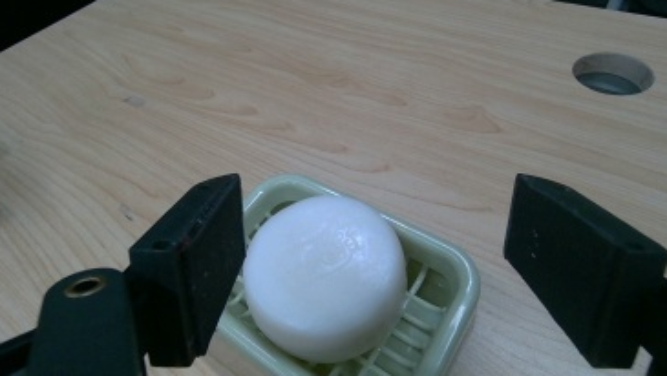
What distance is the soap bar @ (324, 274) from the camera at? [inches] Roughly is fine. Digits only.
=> 6
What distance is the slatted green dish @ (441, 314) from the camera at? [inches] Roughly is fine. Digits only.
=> 7
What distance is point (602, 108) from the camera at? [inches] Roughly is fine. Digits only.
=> 10
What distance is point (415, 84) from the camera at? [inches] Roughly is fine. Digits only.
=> 12
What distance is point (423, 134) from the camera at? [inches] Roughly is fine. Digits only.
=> 10
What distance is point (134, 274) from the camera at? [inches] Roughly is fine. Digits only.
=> 3
